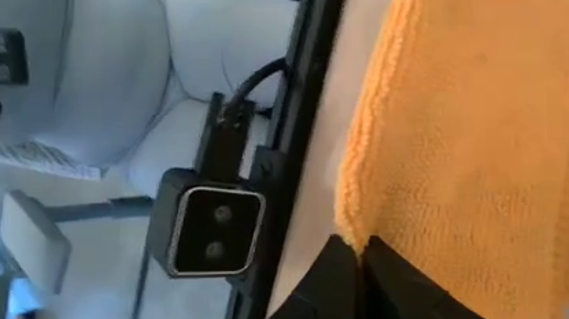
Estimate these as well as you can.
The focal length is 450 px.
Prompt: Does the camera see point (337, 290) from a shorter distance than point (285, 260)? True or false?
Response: True.

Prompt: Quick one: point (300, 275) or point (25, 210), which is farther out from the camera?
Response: point (25, 210)

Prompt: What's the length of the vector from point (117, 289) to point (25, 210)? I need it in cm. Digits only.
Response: 99.1

